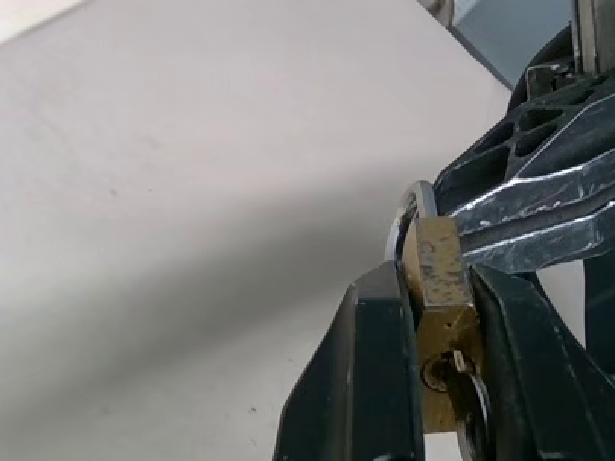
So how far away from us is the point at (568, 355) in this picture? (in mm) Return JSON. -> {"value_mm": 69}
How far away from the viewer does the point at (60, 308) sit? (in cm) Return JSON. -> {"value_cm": 21.1}
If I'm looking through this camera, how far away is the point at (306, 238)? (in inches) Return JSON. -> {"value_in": 11.6}
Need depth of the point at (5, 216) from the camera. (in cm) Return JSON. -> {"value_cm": 21.9}
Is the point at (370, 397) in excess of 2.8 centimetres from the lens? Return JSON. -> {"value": true}
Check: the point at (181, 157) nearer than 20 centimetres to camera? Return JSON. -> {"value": false}
